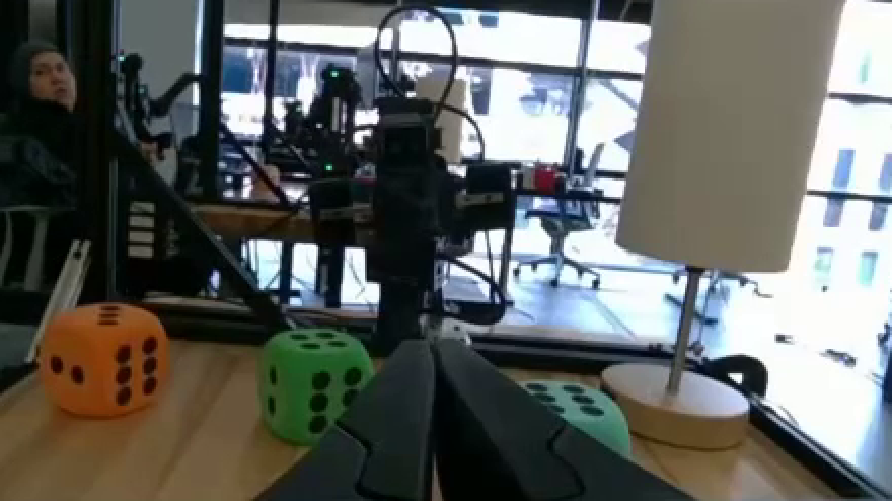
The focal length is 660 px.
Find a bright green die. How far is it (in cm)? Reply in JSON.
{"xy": [315, 366], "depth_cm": 53.5}
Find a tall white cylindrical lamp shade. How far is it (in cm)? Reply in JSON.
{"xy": [742, 25], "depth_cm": 52.2}
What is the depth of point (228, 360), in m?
0.72
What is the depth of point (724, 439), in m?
0.60
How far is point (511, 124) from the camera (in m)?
4.73
